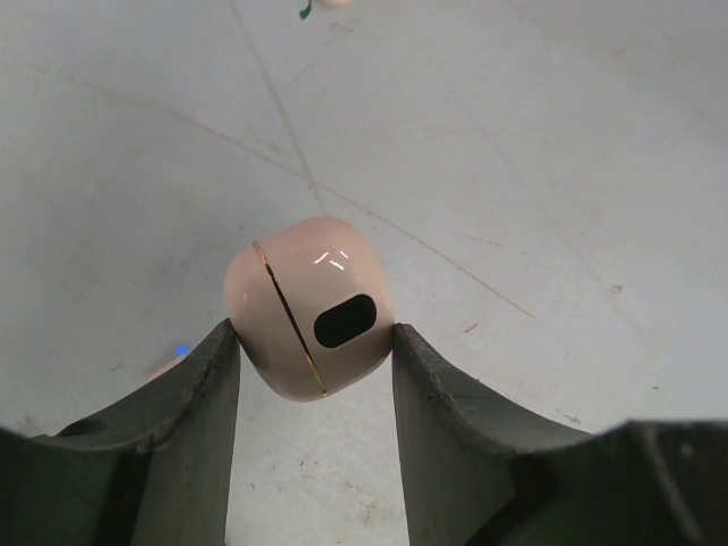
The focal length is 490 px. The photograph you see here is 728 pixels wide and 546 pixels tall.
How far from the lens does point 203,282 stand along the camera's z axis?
0.22 metres

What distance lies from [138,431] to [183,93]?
192 mm

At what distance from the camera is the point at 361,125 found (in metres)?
0.22

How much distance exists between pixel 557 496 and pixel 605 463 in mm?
11

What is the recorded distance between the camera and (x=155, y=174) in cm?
22.2

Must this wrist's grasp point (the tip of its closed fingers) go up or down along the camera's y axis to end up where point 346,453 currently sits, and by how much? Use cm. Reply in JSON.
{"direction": "down", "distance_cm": 6.3}

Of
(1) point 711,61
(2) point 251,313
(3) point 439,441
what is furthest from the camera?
(1) point 711,61

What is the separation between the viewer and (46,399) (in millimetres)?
225

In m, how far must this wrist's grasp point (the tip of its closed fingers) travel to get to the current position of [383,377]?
0.08

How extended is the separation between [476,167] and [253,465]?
0.549 feet

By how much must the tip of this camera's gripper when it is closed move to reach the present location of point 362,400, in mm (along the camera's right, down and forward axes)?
(12, 39, 70)

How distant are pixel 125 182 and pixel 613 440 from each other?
231 millimetres

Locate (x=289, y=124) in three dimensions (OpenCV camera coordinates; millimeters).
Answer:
(-34, -67, 219)

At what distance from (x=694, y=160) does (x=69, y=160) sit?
27.8cm

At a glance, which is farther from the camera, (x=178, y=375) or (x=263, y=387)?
(x=263, y=387)

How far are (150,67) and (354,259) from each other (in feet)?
0.53

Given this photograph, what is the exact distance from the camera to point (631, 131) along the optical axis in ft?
0.70

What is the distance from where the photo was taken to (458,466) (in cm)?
7.4

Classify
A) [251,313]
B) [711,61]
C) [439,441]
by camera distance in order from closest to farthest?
[439,441] → [251,313] → [711,61]

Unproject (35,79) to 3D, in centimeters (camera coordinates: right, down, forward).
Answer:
(-15.9, -9.4, 22.4)

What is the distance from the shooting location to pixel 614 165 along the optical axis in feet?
0.70

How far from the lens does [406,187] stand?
21.7 centimetres

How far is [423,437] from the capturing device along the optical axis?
0.323ft

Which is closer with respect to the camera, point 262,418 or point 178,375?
point 178,375

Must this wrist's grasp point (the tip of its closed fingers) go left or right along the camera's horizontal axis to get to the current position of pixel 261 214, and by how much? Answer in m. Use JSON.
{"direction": "left", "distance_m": 0.034}

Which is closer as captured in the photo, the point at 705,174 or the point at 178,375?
the point at 178,375

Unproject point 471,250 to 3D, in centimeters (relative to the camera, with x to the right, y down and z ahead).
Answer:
(4.6, -1.0, 21.6)
